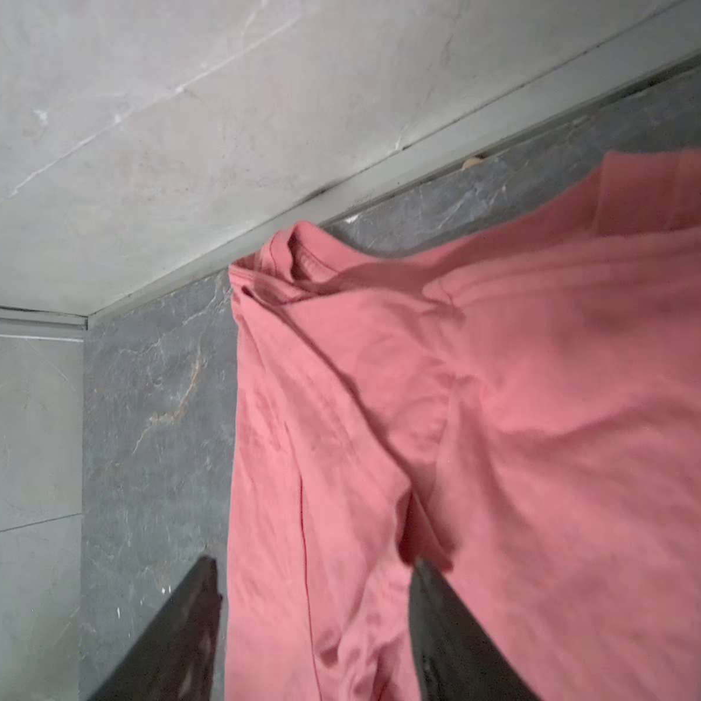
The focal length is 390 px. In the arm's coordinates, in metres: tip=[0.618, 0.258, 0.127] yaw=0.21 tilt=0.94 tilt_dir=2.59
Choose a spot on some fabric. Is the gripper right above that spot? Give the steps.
Fabric: pixel (496, 398)
Going straight down, the gripper lands at: (484, 498)
Error right in the picture ≈ 0.009 m
Error up in the picture ≈ 0.041 m
Picture right, in the arm's axes = (cos(yaw), sin(yaw)) = (cos(0.21), sin(0.21)) = (0.978, 0.208)
Picture up, in the arm's axes = (-sin(yaw), cos(yaw)) = (-0.208, 0.978)
Move = error right × picture right + error up × picture up = 0.009 × (0.978, 0.208) + 0.041 × (-0.208, 0.978) = (0.000, 0.042) m
Target = tip + move = (0.618, 0.258) + (0.000, 0.042) = (0.618, 0.300) m
Distance to move = √(0.000² + 0.042²) = 0.042 m
Lined up (within 0.02 m)? 0.042 ≥ 0.02, so no
